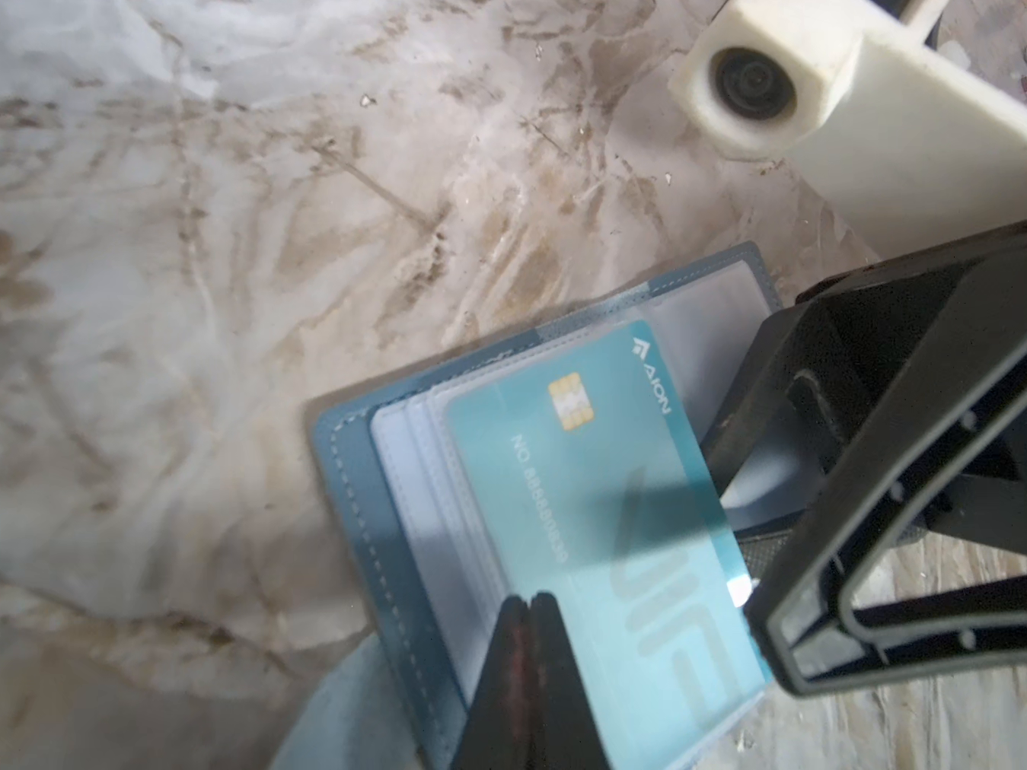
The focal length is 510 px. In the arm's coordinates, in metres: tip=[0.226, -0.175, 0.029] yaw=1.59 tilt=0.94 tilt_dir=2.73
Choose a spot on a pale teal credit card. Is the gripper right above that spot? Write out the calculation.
Pale teal credit card: at (597, 514)
Where the gripper would land: (483, 609)
Offset right in the image ~ 0.018 m
Offset up in the image ~ 0.018 m
Image right, in the arm's axes = (cos(yaw), sin(yaw)) = (cos(1.59), sin(1.59)) = (-0.019, 1.000)
Image up, in the arm's axes = (-sin(yaw), cos(yaw)) = (-1.000, -0.019)
Move = offset right * image right + offset up * image up = 0.018 * (-0.019, 1.000) + 0.018 * (-1.000, -0.019) = (-0.018, 0.018) m
Goal = tip + move = (0.226, -0.175) + (-0.018, 0.018) = (0.208, -0.157) m
Length of the move = sqrt((-0.018)**2 + 0.018**2) = 0.025 m
Lined up (within 0.02 m)? 0.025 >= 0.02, so no
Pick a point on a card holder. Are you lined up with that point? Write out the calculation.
Card holder: at (352, 490)
Where the gripper would land: (483, 609)
Offset right in the image ~ -0.032 m
Offset up in the image ~ 0.022 m
Image right, in the arm's axes = (cos(yaw), sin(yaw)) = (cos(1.59), sin(1.59)) = (-0.019, 1.000)
Image up, in the arm's axes = (-sin(yaw), cos(yaw)) = (-1.000, -0.019)
Move = offset right * image right + offset up * image up = -0.032 * (-0.019, 1.000) + 0.022 * (-1.000, -0.019) = (-0.021, -0.032) m
Goal = tip + move = (0.226, -0.175) + (-0.021, -0.032) = (0.205, -0.207) m
Length of the move = sqrt((-0.021)**2 + (-0.032)**2) = 0.038 m
Lined up (within 0.02 m)? 0.038 >= 0.02, so no
